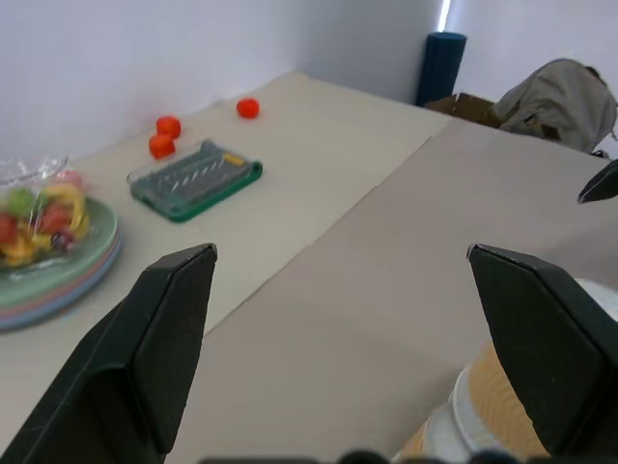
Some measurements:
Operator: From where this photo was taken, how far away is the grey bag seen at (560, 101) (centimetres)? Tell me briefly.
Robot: About 105.8 cm.
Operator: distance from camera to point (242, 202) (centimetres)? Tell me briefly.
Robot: Depth: 52.3 cm.
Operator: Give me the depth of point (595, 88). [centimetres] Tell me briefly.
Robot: Depth: 103.7 cm.
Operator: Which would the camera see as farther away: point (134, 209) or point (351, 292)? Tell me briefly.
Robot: Point (134, 209) lies farther out.
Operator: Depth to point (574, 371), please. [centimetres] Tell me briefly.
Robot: About 6.3 cm.
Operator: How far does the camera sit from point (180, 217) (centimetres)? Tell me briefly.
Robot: Roughly 48.1 cm.
